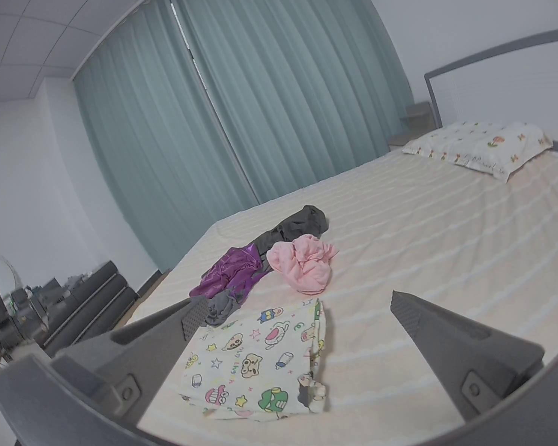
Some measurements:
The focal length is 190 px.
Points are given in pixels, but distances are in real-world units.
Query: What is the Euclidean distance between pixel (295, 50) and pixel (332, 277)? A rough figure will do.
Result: 1664 mm.
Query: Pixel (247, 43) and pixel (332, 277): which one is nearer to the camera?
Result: Pixel (332, 277).
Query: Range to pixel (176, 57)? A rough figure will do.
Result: 1271 mm.
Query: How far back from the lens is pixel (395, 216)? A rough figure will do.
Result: 562 mm.
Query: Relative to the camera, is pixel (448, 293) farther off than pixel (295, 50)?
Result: No.
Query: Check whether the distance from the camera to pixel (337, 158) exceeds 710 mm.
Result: Yes.
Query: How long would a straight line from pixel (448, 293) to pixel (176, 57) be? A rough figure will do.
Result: 2270 mm.
